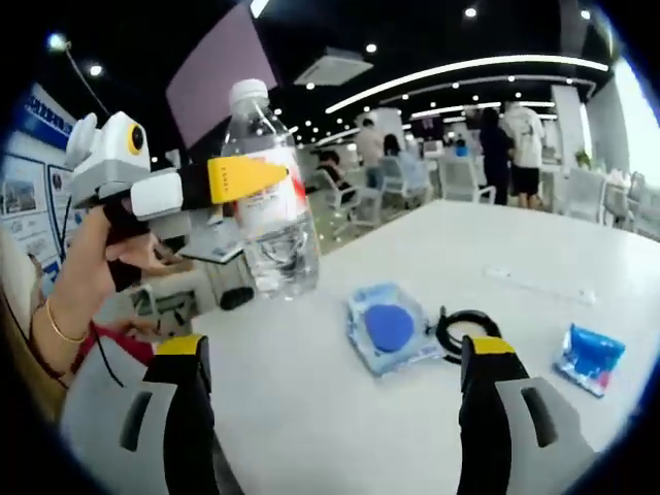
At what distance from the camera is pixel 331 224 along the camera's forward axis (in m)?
3.067

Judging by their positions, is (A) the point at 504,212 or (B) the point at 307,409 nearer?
(B) the point at 307,409

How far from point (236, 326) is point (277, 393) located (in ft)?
0.714

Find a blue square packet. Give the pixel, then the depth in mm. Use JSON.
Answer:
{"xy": [389, 327], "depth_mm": 331}

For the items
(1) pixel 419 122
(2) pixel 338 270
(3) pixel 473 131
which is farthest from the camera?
(1) pixel 419 122

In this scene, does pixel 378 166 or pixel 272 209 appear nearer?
pixel 272 209

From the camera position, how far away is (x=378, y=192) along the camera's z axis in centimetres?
289.2

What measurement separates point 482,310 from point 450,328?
77 mm

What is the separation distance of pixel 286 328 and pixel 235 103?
38.3cm

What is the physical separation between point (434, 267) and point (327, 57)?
294.4 cm

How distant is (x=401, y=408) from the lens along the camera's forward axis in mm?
202

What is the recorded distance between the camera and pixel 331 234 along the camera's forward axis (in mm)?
2948

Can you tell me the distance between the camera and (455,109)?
4.236 metres

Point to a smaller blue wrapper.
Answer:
(590,358)

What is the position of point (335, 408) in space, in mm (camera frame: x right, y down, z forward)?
(2, 213, 223)

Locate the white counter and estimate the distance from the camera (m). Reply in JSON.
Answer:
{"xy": [432, 249], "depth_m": 0.573}

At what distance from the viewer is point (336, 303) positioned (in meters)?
0.446

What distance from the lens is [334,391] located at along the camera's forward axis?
0.820 feet

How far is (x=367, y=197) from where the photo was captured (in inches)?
113.46

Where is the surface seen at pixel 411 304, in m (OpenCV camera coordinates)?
(0.141, 0.111, 0.369)
